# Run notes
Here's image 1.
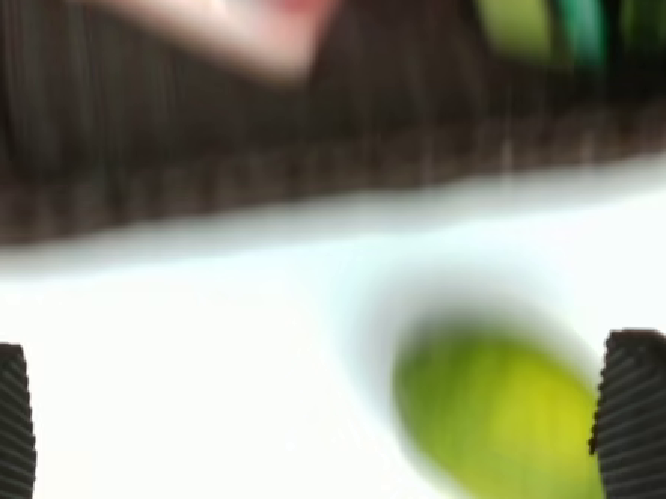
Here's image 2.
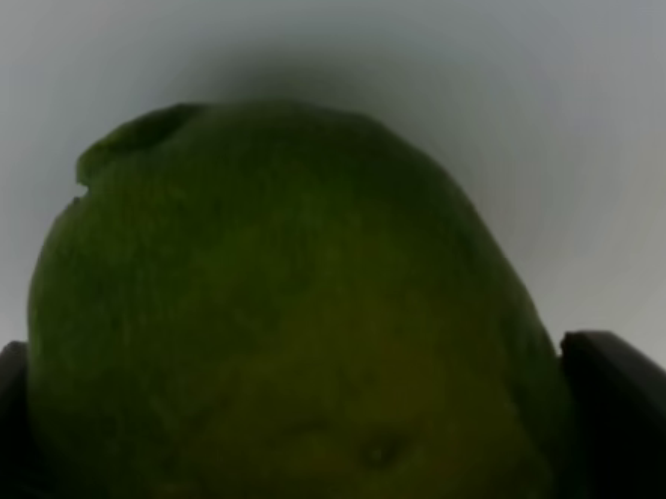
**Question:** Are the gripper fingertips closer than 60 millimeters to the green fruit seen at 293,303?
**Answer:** yes

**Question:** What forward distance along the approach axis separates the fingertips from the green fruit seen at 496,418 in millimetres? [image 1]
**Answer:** 99

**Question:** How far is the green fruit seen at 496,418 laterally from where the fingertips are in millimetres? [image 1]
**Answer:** right by 53

